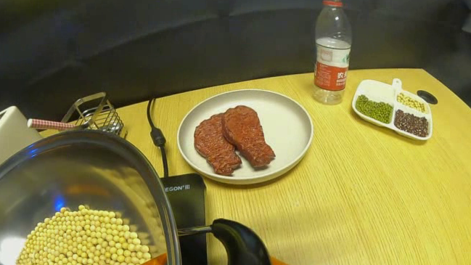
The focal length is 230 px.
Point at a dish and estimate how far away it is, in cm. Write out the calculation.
Location: (281, 113)
Edge pixels: (177, 137), (312, 137)
Span in the image = 312 - 177 = 135 px
True span ~ 20.7 cm
Distance = focal length * true span / span in the image = 230 * 20.7 / 135 = 35.3 cm
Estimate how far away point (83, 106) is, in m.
0.41
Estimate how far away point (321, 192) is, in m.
0.28
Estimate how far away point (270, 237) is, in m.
0.25
